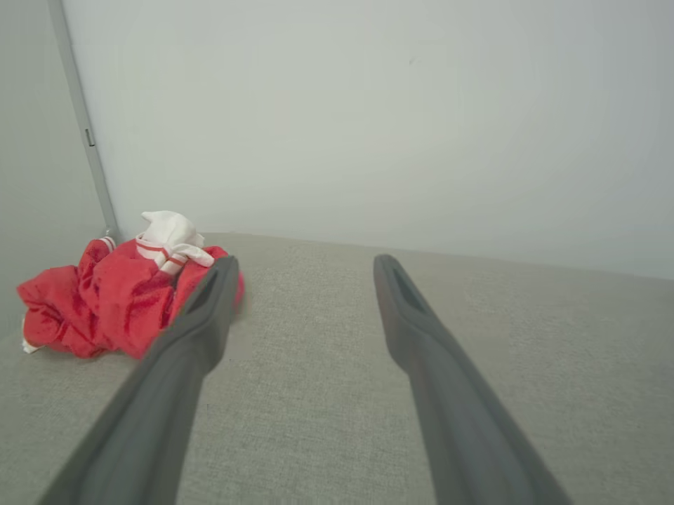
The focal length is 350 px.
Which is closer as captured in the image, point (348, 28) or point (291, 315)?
point (291, 315)

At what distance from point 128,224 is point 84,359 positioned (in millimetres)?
605

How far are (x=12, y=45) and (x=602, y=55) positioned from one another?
945mm

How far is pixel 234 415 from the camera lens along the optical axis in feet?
0.798

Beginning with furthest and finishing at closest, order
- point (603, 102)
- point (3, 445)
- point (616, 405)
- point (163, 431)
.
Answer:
point (603, 102) > point (616, 405) > point (3, 445) > point (163, 431)

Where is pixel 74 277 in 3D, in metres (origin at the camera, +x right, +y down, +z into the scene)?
(-0.256, 0.025, 0.318)

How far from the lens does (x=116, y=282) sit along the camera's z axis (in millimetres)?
276

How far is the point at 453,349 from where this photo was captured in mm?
74

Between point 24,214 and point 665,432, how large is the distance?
2.886 feet

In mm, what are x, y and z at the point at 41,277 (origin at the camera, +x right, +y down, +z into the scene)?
(-264, 23, 288)

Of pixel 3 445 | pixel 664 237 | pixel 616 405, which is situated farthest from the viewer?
pixel 664 237

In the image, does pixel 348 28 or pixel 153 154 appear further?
pixel 153 154

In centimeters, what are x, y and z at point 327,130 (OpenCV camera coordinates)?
(-1.7, -22.6, 62.6)

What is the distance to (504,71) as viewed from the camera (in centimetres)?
54.5

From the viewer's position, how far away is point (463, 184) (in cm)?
63.3

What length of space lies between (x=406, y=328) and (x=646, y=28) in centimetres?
69.9

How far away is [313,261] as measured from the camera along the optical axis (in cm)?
45.0

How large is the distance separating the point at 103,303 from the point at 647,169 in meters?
0.792

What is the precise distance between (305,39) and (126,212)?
0.561 m

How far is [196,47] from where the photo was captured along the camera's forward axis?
595 mm

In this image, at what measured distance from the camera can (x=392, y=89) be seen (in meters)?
0.581

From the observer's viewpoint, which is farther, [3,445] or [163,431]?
[3,445]

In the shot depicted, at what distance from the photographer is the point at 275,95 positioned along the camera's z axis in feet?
2.011
